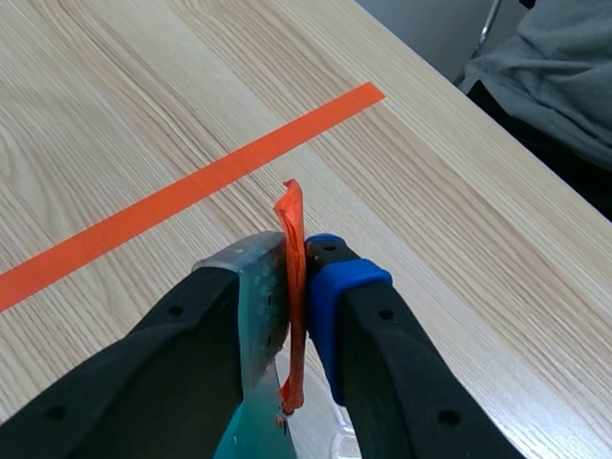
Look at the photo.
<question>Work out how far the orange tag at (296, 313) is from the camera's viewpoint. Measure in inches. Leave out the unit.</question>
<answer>5.0</answer>
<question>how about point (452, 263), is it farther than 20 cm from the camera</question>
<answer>yes</answer>
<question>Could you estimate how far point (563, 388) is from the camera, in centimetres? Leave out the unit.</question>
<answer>30.6</answer>
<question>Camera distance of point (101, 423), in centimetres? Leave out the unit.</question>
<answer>6.4</answer>
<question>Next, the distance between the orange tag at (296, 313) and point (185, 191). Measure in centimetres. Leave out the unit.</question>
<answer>22.9</answer>
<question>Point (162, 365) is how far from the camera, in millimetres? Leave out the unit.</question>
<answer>77</answer>
